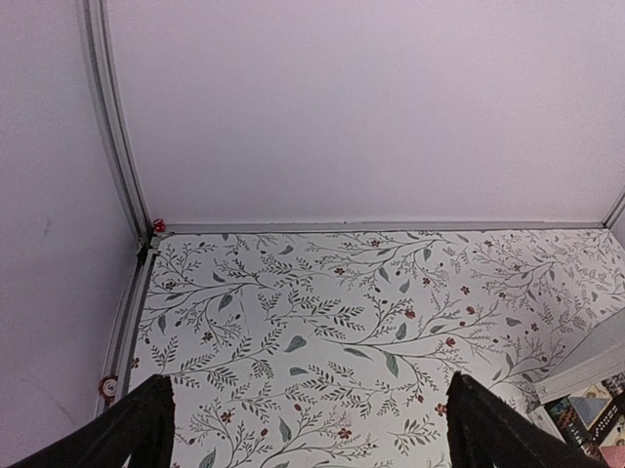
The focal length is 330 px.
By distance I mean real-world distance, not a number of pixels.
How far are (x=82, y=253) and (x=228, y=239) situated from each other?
0.790 ft

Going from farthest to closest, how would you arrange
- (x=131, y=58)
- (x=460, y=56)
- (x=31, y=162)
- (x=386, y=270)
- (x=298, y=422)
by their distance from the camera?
(x=386, y=270), (x=460, y=56), (x=131, y=58), (x=298, y=422), (x=31, y=162)

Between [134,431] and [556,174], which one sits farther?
[556,174]

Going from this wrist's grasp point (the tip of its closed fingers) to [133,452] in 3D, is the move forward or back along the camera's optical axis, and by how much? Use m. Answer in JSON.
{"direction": "back", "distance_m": 0.022}

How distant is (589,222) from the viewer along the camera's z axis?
684 millimetres

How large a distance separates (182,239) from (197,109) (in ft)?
0.717

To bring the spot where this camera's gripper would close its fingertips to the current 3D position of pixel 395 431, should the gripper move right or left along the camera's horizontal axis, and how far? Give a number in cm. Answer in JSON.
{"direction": "right", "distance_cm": 10.1}

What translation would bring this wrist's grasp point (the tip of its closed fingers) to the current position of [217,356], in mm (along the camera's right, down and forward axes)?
(-119, 111, 301)

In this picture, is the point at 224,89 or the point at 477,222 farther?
the point at 477,222

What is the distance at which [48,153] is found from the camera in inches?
11.31

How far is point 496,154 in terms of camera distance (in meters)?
0.538

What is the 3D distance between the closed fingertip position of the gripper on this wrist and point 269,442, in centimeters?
29.9

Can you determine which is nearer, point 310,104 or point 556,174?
point 310,104

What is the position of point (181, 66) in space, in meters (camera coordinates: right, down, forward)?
(-0.174, -0.222, 0.393)

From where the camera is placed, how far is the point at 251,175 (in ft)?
1.734

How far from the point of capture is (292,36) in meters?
0.384

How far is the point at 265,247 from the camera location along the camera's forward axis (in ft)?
1.769

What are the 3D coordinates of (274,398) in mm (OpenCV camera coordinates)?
(-42, 202, 363)

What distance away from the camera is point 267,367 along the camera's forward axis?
1.285 ft

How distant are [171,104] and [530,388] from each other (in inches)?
26.23

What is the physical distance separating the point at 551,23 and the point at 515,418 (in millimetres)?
588

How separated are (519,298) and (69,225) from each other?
692 mm

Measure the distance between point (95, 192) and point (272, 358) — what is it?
0.339 meters

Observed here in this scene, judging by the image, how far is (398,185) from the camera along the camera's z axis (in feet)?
1.873

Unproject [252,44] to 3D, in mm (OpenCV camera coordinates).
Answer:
(-75, -243, 386)

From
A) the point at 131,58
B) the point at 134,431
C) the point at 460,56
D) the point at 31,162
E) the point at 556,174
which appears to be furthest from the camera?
the point at 556,174

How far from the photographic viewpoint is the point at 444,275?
20.58 inches
